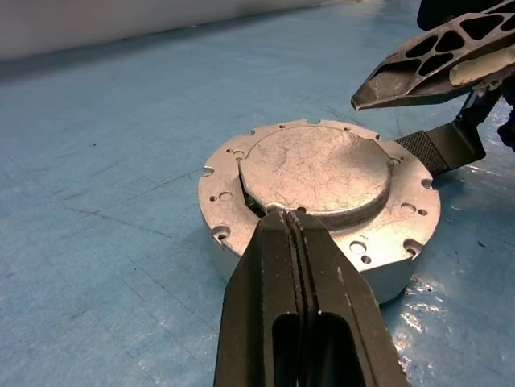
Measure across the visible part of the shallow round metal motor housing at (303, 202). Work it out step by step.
True size ≈ 9.3 cm
Edges: (198, 186), (436, 224)
Apparent size = √((436 − 198)² + (224 − 186)²) = 241 px
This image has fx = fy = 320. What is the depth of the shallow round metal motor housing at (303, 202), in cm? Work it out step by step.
Depth = focal length × true size ÷ apparent size = 320 × 9.3 ÷ 241 = 12.3 cm
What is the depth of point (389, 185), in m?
0.12
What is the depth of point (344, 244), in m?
0.11
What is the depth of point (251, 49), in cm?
46.1
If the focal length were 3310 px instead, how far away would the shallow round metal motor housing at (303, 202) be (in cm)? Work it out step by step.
Depth = focal length × true size ÷ apparent size = 3310 × 9.3 ÷ 241 = 127.7 cm
